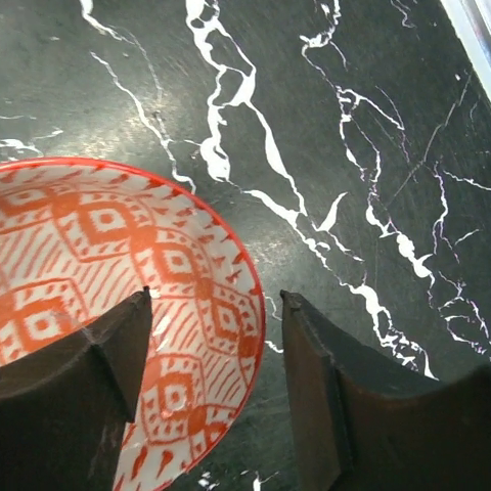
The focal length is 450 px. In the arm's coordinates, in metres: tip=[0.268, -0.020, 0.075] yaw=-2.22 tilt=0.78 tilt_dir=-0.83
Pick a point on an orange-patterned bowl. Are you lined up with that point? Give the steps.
Orange-patterned bowl: at (14, 251)
Going straight down, the gripper lands at: (210, 297)
Offset right in the picture ≈ -0.065 m
Offset up in the picture ≈ 0.017 m
Picture right, in the arm's axes = (cos(yaw), sin(yaw)) = (cos(-2.22), sin(-2.22)) = (-0.605, -0.797)
Picture up, in the arm's axes = (-sin(yaw), cos(yaw)) = (0.797, -0.605)
Move = offset right × picture right + offset up × picture up = -0.065 × (-0.605, -0.797) + 0.017 × (0.797, -0.605) = (0.053, 0.042) m
Target = tip + move = (0.268, -0.020) + (0.053, 0.042) = (0.321, 0.022) m
Length of the move = √(0.053² + 0.042²) = 0.068 m
Lined up (within 0.02 m)? 0.068 ≥ 0.02, so no
